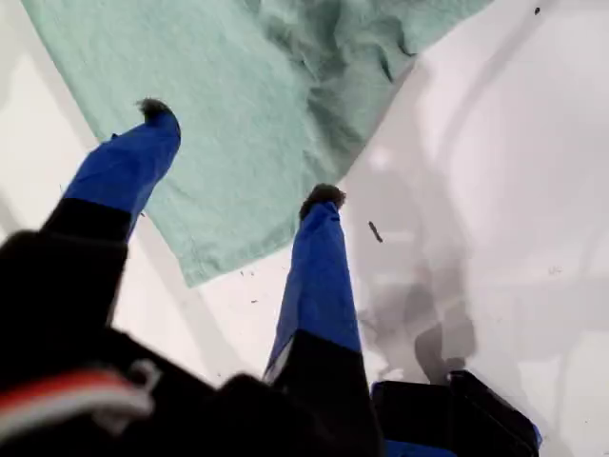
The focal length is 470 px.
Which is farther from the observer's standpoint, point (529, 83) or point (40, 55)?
point (40, 55)

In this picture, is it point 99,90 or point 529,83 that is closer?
point 529,83

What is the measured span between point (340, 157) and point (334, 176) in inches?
0.52

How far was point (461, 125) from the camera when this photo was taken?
0.25m

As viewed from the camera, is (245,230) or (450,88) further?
(245,230)

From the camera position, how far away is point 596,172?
0.24 m

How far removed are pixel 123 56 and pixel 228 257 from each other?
154 millimetres

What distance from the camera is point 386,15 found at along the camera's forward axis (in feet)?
0.78

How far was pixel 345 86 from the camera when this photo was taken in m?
0.26

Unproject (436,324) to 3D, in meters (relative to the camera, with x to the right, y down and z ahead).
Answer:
(0.090, 0.064, 0.314)

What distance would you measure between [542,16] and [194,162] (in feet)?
0.72

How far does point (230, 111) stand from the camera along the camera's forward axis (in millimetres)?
296

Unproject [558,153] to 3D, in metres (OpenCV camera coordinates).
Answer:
(0.132, -0.039, 0.243)

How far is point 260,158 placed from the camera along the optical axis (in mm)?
304

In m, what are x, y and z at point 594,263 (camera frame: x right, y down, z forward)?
(0.163, 0.019, 0.262)

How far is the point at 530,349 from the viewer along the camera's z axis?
0.982 feet

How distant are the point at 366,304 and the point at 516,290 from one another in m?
0.10

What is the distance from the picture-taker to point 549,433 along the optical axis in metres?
0.32

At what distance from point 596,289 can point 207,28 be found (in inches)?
10.65

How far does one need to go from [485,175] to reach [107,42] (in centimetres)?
25.0

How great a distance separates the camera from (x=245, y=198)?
322mm
